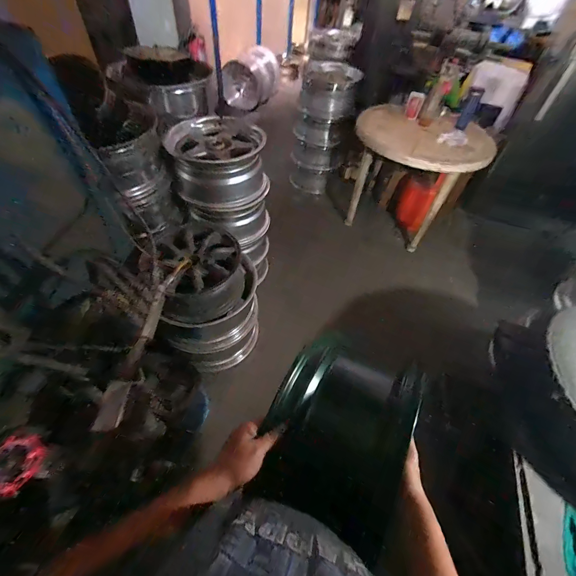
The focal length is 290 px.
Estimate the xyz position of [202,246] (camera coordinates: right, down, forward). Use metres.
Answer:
(-0.374, -0.182, 1.275)

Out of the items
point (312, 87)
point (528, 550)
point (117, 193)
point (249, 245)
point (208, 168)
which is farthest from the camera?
point (312, 87)

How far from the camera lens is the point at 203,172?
4.589ft

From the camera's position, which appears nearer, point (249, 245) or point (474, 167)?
point (249, 245)

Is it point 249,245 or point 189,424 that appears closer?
point 189,424

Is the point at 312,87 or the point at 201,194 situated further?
the point at 312,87

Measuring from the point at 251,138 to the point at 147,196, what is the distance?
59.8 centimetres

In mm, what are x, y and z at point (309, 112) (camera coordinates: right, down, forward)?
(184, -1515, 2524)

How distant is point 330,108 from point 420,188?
0.99 m

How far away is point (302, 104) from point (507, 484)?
2773mm

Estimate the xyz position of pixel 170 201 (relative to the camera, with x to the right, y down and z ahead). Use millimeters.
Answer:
(-643, -471, 1596)

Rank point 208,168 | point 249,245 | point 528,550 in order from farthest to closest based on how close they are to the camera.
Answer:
point 249,245 → point 208,168 → point 528,550

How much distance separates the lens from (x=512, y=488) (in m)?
0.78

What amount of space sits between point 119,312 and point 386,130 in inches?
75.99

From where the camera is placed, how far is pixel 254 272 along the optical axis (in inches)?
56.62

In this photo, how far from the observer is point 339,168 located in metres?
2.65

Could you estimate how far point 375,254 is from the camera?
264.7 cm

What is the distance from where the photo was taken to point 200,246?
4.182 ft

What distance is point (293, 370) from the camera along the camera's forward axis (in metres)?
0.52

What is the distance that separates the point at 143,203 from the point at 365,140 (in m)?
1.44

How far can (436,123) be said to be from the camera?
216.7cm

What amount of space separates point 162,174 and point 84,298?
113.7 cm

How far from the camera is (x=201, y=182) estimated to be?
1.43 meters
